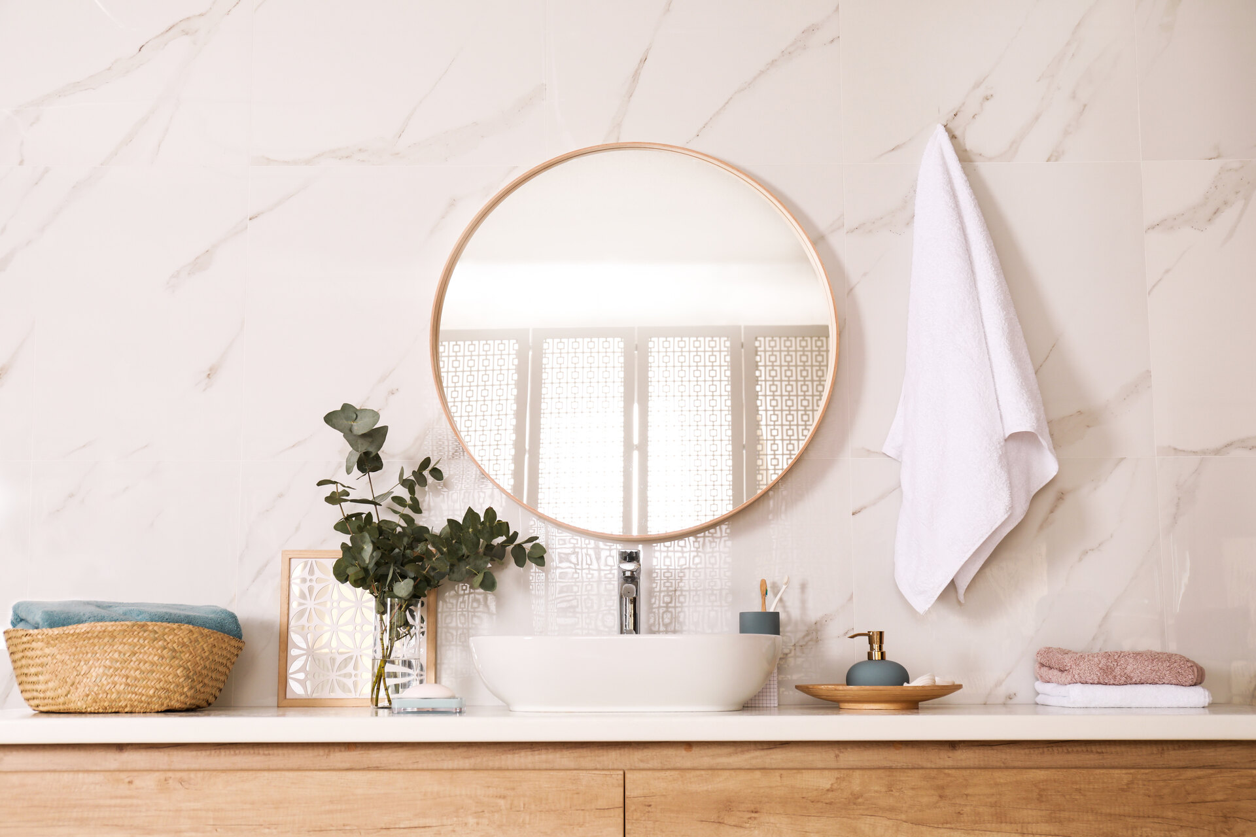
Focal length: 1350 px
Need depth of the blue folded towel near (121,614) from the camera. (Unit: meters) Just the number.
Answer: 1.9
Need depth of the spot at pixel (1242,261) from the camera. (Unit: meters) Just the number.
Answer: 2.2
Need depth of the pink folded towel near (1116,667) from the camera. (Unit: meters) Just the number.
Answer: 1.9
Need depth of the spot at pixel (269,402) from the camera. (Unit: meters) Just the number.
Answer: 2.2
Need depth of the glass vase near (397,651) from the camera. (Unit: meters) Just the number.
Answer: 2.1
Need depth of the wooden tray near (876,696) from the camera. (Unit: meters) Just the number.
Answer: 1.9
